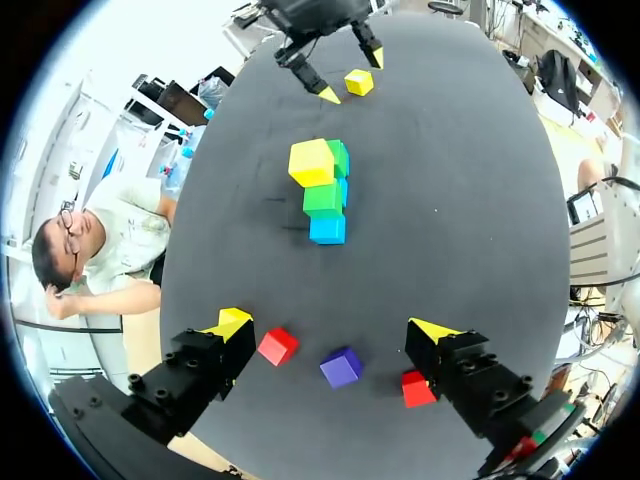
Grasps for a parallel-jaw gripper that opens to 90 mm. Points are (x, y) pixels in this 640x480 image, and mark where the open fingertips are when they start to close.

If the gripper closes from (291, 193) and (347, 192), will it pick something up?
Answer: Yes

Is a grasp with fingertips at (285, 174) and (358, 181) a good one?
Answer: Yes

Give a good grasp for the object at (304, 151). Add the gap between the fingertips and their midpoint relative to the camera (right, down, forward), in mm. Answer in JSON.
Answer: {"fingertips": [[292, 196], [348, 190]], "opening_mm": 55, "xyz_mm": [-9, -46, 185]}

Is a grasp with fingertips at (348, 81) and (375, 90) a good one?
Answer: Yes

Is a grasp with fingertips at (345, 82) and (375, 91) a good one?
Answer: Yes

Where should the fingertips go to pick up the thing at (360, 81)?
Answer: [[342, 82], [378, 92]]

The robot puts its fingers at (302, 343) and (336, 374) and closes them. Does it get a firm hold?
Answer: No

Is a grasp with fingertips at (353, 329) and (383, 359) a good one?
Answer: No

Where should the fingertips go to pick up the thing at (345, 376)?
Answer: [[319, 373], [372, 353]]

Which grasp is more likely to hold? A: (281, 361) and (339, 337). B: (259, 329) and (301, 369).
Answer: B

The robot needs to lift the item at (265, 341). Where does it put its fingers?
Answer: [[259, 356], [309, 332]]

